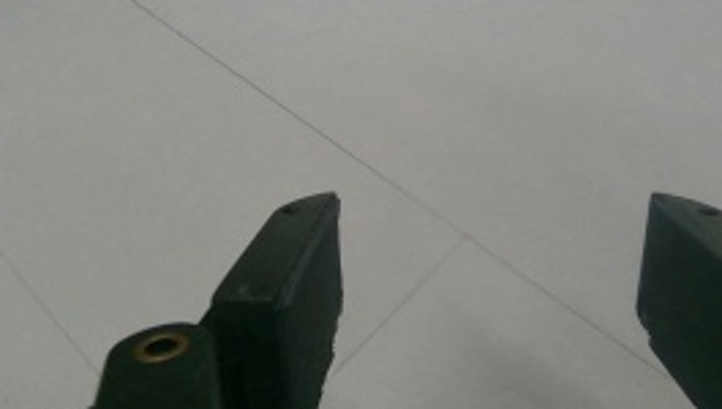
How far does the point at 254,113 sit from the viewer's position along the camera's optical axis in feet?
0.672

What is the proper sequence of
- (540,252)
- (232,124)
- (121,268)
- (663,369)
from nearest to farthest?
1. (663,369)
2. (540,252)
3. (121,268)
4. (232,124)

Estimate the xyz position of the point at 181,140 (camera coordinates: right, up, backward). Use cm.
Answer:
(-5.8, 2.1, -20.3)

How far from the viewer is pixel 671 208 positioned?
0.293ft

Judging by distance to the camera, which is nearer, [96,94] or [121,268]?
[121,268]

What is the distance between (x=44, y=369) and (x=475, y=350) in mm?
113

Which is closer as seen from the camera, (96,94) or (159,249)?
(159,249)

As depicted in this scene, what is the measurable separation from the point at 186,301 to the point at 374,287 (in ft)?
0.170

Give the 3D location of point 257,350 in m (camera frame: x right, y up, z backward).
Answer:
(-0.012, -0.017, -0.072)

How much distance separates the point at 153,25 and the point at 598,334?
7.74 inches

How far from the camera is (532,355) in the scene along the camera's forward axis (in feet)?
0.469

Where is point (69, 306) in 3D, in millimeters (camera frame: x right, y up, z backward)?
(-80, -28, -174)

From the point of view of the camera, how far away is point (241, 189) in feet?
0.614

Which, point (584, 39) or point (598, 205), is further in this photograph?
point (584, 39)

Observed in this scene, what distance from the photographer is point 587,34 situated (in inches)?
7.87

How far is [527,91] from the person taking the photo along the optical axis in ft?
0.623

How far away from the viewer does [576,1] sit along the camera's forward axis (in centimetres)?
21.0

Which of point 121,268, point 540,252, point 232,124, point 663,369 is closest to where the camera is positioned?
point 663,369

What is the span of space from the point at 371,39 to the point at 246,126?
0.055 metres

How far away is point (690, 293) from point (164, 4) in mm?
226

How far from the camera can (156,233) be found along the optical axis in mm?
183

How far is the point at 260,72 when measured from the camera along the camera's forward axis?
0.216m

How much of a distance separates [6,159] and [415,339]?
152mm
